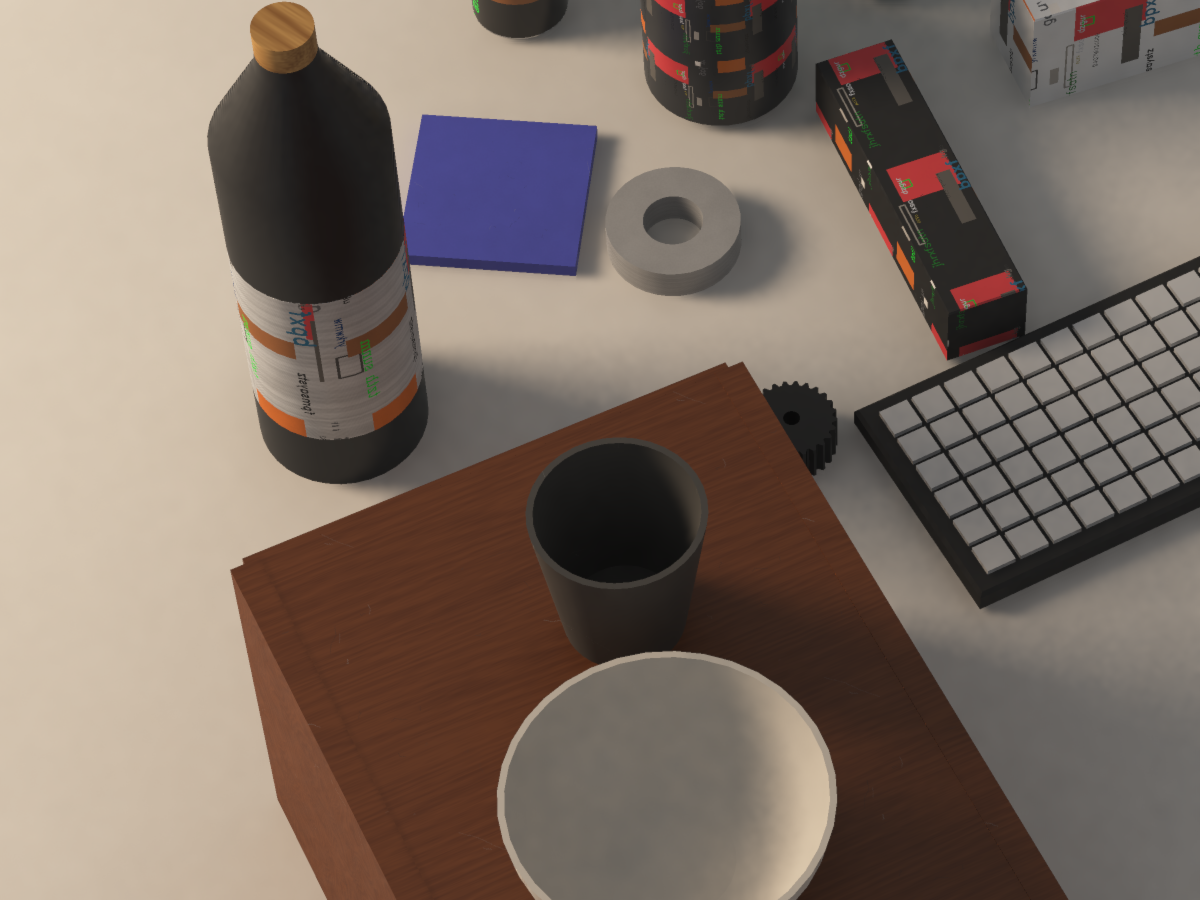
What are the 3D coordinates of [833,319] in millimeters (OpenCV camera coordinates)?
(122, -68, 2349)

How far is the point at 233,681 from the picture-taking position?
223.8cm

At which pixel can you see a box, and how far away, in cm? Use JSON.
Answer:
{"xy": [920, 200], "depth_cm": 233.9}

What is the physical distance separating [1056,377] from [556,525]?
0.419 metres

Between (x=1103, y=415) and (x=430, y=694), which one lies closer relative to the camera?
(x=430, y=694)

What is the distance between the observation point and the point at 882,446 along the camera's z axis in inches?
89.95

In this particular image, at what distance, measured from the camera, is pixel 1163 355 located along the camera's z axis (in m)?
2.305

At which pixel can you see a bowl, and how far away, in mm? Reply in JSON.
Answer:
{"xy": [667, 785], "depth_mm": 1949}

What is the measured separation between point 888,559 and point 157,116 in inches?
19.31

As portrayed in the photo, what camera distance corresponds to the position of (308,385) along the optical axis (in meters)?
2.233

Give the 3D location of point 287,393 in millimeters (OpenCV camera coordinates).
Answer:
(-156, -28, 2246)

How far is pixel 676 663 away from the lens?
6.321 ft

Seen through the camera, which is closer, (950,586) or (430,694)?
(430,694)

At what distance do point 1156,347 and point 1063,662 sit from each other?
0.189 m

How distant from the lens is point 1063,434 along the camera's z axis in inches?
89.90

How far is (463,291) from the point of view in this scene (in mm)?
2370

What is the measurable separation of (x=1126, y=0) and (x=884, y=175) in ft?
0.535

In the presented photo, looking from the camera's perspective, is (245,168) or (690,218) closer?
(245,168)

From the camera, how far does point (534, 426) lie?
2318mm
